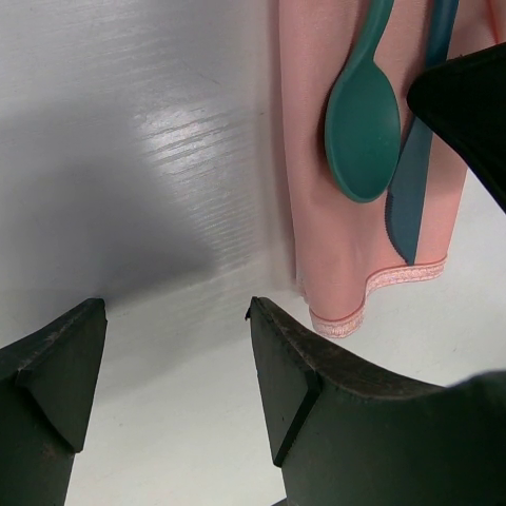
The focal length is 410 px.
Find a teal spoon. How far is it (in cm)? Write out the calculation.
Pixel: (362, 115)
Edges: (362, 27), (362, 201)
Span in pixels = 201 - 27 = 174 px
True span ~ 5.6 cm
Distance from the camera = focal length * true span / span in pixels = 410 * 5.6 / 174 = 13.2 cm
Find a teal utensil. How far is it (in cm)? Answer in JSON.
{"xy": [408, 183], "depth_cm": 16.2}
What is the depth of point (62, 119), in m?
0.115
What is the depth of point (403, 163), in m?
0.155
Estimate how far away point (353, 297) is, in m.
0.175
